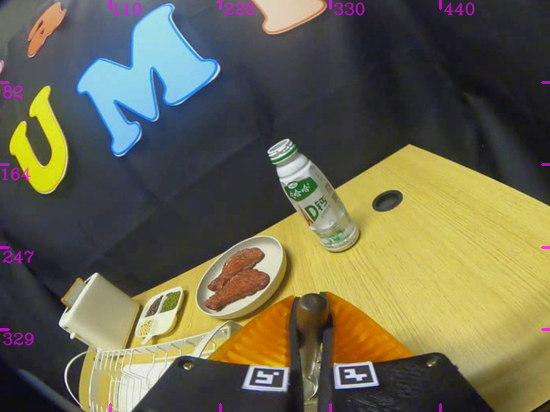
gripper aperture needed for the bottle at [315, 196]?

6.0 cm

